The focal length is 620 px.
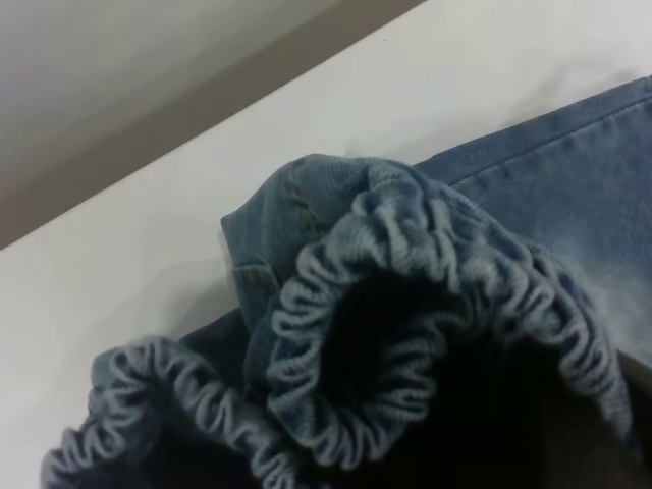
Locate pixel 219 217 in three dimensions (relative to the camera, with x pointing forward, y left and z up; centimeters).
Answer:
(34.2, 6.2, 2.0)

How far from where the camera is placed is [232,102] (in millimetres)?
367

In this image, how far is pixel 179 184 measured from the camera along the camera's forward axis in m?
0.344

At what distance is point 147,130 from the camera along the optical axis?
356 millimetres

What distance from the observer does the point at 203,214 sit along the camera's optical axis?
1.118 feet

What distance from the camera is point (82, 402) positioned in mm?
308

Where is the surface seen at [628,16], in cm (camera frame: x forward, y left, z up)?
(41.2, -19.3, 15.5)

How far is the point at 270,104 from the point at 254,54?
0.140ft

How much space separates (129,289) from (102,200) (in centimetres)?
5.2

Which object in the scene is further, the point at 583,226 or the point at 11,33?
the point at 583,226

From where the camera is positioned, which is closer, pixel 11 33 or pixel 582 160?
pixel 11 33

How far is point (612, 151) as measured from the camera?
14.31 inches

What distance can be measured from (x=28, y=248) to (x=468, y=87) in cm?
26.4

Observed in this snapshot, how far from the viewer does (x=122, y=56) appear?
12.77 inches

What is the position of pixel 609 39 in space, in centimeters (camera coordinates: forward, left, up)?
(40.4, -17.7, 13.7)

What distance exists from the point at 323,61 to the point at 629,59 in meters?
0.196

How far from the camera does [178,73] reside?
0.364m

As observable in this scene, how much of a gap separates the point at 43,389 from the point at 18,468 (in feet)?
0.122

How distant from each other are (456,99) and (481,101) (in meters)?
0.015

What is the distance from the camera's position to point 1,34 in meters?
0.271
